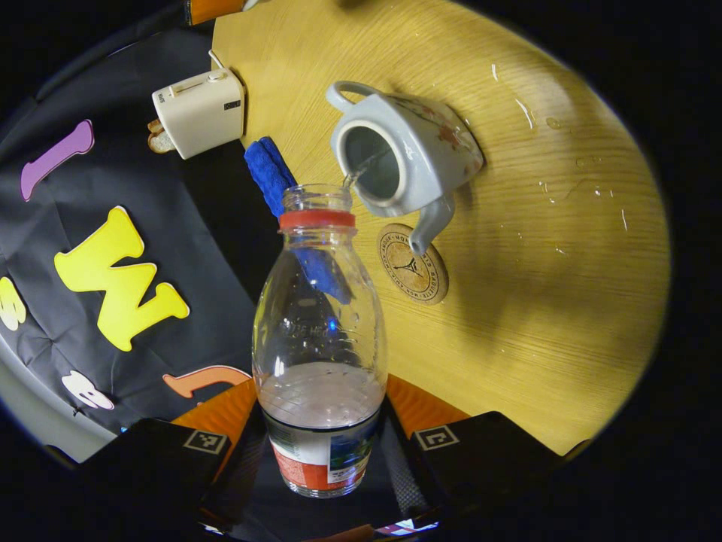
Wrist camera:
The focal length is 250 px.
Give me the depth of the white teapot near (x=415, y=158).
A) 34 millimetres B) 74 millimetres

B)

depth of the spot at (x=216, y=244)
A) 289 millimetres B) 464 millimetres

B)

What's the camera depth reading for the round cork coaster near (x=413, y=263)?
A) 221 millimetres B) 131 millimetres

A)

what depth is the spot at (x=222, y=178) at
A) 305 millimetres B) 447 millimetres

B)

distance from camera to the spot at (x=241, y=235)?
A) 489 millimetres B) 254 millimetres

A)

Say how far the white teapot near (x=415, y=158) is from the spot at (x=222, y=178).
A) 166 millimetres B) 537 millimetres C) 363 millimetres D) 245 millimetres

B)

